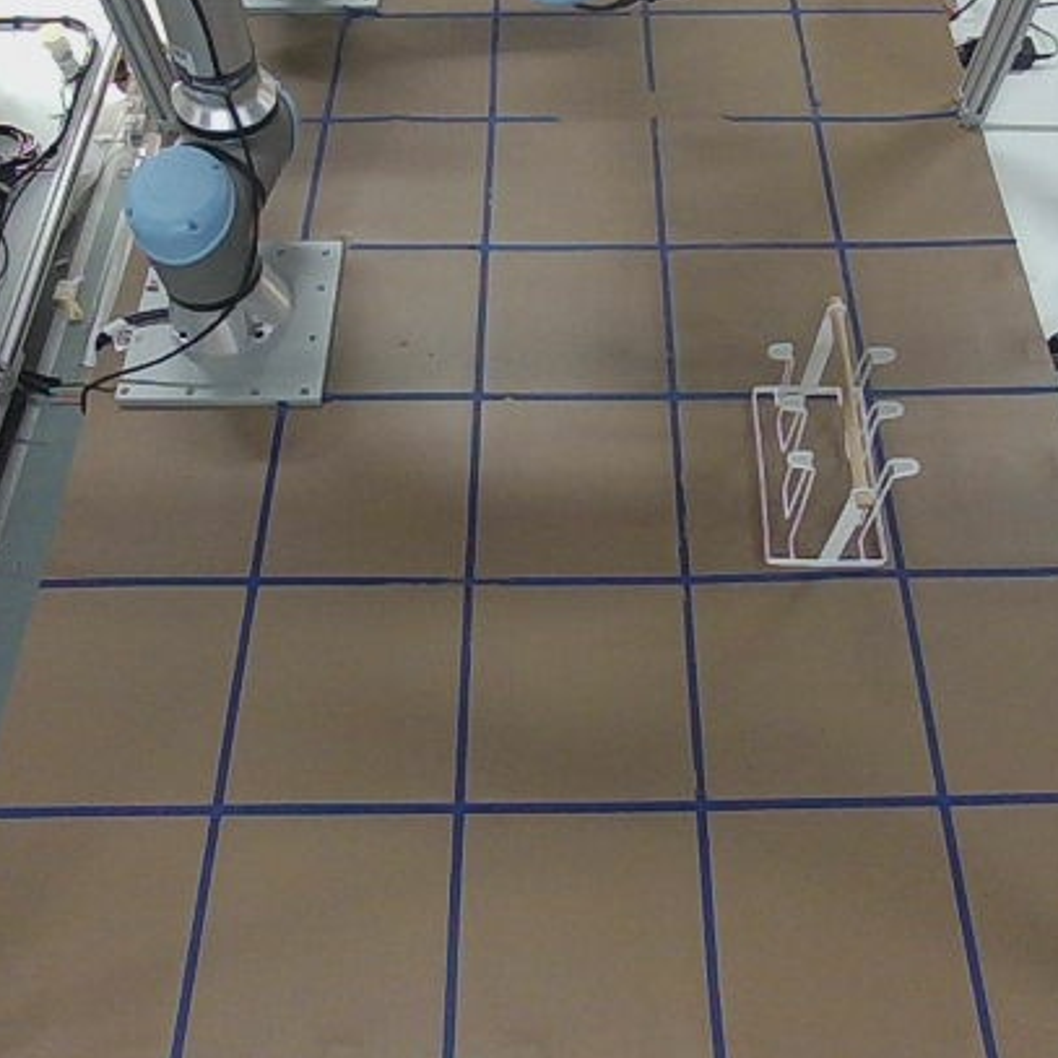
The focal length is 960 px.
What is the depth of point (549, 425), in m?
1.162
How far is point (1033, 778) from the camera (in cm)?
95.3
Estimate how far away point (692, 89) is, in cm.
144.7
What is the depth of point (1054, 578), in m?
1.057
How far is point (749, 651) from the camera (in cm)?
102.0
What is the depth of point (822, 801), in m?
0.944
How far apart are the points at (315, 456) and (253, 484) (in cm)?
7.8
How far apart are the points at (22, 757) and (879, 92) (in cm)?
140.9
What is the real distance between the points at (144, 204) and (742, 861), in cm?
90.7
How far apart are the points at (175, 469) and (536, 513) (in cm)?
43.0
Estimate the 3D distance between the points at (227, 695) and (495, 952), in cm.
37.3
